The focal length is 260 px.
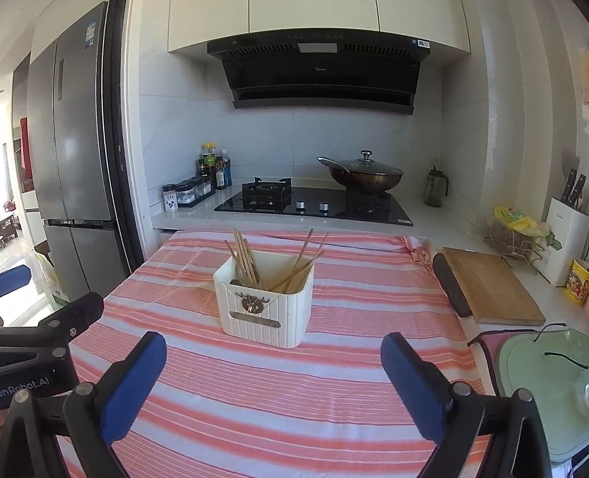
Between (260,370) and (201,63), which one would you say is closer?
(260,370)

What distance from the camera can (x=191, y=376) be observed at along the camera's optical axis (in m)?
0.368

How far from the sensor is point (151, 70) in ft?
2.529

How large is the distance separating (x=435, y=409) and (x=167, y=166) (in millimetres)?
1187

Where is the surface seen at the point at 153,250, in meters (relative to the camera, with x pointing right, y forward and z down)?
(-0.583, 0.968, 0.041)

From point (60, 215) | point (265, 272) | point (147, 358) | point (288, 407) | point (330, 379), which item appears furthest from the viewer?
point (60, 215)

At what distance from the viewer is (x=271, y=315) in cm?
41.8

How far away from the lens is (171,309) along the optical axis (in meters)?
0.521

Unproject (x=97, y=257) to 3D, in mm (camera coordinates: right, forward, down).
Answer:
(-979, 1027, 77)

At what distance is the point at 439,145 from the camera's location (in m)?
1.159

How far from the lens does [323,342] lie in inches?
18.10

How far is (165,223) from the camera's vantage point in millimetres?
942

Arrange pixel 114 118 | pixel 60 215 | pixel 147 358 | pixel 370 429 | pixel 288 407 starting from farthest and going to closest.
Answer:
pixel 60 215 → pixel 114 118 → pixel 288 407 → pixel 370 429 → pixel 147 358

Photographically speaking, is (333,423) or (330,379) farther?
(330,379)

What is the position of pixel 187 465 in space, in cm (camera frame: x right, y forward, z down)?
(-13.4, 22.1, 29.6)

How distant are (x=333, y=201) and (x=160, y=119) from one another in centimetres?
82.8

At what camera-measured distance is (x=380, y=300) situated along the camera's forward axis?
573 millimetres

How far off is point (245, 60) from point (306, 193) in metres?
0.704

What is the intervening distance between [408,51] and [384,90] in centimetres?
25.4

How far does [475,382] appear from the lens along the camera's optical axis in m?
0.331

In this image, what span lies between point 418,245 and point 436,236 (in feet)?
0.344

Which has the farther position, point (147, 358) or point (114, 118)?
point (114, 118)

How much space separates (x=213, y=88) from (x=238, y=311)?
1315 mm
